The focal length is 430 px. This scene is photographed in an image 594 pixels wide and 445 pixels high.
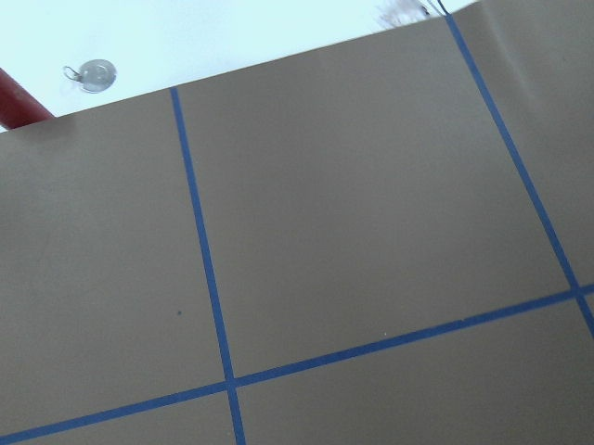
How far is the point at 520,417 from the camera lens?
17.94 inches

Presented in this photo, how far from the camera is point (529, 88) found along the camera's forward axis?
579 millimetres

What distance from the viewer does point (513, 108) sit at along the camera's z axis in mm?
571

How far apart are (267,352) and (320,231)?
0.159m

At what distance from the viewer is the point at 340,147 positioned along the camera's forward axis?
572 millimetres

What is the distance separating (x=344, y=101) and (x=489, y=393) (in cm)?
40.1

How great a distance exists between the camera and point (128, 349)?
20.02 inches

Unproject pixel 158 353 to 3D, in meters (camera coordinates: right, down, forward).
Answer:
(-0.163, 0.152, 0.505)

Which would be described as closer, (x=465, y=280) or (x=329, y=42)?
(x=465, y=280)

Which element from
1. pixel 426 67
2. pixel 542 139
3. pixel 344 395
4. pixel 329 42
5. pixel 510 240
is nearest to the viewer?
pixel 344 395

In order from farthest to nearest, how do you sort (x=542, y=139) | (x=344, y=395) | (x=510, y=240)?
(x=542, y=139)
(x=510, y=240)
(x=344, y=395)

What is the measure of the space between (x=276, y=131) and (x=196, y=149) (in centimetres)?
11.1

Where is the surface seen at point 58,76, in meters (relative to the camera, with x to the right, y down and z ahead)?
(-0.377, -0.234, 0.677)

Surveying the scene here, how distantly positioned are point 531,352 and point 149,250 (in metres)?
0.464

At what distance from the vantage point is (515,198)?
0.533 metres

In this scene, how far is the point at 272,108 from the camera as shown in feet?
1.960

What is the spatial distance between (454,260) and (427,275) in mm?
37

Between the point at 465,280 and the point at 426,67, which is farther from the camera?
the point at 426,67

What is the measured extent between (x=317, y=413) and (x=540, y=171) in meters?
0.400

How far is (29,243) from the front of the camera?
562mm

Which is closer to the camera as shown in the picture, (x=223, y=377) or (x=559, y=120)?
(x=223, y=377)

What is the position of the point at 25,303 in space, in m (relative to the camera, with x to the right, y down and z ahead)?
(-0.339, 0.099, 0.537)

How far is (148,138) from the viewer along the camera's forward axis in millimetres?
597
